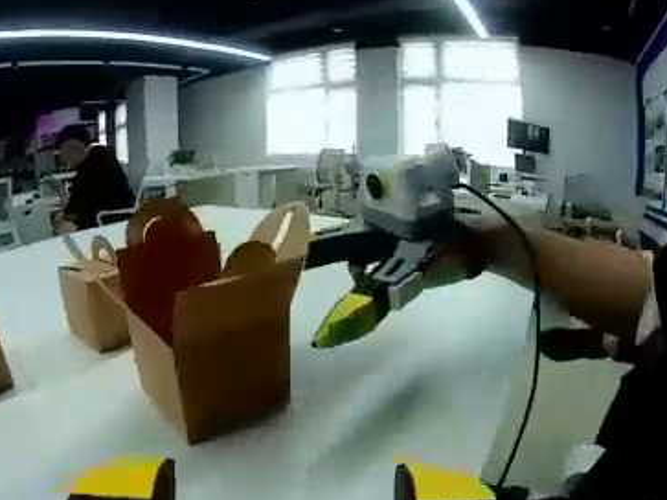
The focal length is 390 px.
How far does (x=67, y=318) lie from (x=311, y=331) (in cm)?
30.4

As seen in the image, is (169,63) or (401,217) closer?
(401,217)

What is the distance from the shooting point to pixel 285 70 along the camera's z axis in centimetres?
526.1

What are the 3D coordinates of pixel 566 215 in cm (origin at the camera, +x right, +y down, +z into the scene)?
(237.1, -39.2, 340.6)

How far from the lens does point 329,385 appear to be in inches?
12.80

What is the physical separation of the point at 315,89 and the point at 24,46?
12.713 feet

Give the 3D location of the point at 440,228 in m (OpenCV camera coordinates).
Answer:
(0.092, -0.019, 0.324)

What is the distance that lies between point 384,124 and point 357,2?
5.350 ft

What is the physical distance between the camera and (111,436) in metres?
0.232

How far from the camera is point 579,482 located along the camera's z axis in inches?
13.80

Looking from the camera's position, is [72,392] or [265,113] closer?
[72,392]

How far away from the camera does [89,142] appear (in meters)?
2.058

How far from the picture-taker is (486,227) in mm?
357

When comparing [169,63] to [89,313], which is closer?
[89,313]

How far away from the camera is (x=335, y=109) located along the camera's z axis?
506.4cm

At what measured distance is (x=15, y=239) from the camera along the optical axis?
196.0cm

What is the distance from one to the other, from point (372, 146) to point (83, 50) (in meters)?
4.010
